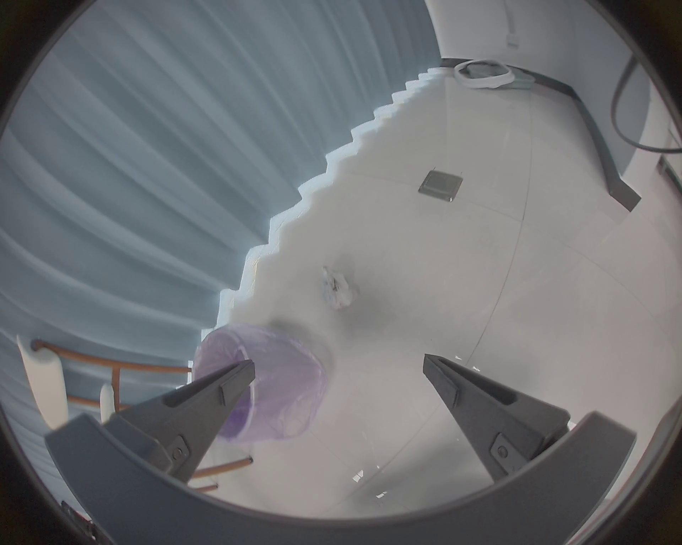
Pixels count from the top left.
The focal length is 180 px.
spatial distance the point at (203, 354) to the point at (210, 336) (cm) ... 5.1
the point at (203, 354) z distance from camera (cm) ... 33.1
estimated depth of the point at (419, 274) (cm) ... 45.4
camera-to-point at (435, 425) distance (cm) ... 30.3
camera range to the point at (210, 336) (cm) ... 33.4
